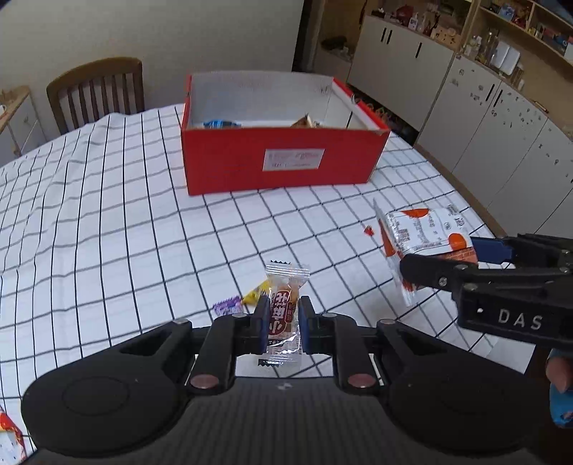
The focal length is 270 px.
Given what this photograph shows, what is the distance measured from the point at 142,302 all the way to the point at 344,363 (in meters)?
0.246

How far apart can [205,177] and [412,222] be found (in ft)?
0.830

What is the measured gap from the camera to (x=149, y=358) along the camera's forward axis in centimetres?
6.4

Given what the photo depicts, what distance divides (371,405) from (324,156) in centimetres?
32.9

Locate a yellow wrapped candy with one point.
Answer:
(256,293)

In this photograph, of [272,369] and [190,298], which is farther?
[190,298]

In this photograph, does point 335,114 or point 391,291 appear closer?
point 391,291

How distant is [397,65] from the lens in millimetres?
1734

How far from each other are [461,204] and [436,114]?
1.715 meters

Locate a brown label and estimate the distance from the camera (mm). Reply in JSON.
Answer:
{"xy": [285, 315], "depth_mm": 145}

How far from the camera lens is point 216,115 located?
1.486 feet

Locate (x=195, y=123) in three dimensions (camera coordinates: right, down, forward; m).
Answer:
(-0.163, -0.218, 0.451)

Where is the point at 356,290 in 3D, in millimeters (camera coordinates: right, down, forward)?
(84, 59, 294)

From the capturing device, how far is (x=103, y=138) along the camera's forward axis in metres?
0.403

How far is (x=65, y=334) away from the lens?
204 millimetres

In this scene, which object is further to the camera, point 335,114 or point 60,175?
point 335,114

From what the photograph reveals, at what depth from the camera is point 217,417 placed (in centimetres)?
4.7

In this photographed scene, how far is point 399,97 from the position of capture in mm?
1886

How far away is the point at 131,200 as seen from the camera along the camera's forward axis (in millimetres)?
328

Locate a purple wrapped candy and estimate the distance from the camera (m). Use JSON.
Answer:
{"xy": [226, 305], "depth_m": 0.257}
